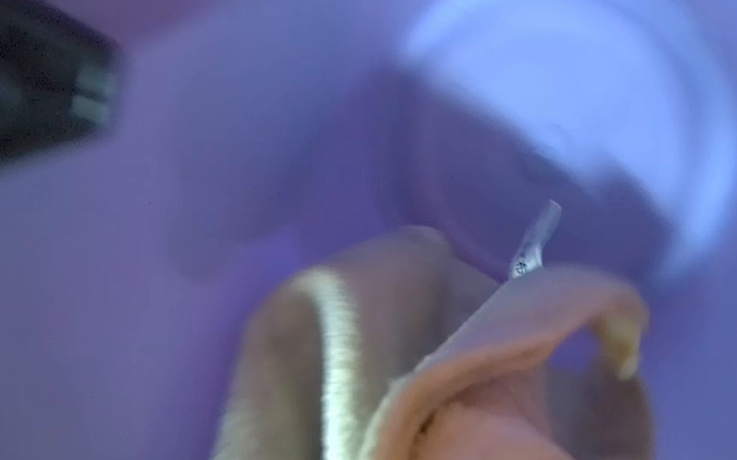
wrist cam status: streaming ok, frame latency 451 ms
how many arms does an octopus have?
Eight arms
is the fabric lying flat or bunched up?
It's bunched up, with loose folds.
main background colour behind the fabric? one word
Purple
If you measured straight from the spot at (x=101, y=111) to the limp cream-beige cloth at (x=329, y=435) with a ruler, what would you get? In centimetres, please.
7.3 centimeters
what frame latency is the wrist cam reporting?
451 ms
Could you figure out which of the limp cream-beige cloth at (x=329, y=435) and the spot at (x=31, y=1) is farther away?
The limp cream-beige cloth at (x=329, y=435) is the farther one.
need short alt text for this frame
Blurry close-up of draped fabric with a small tag
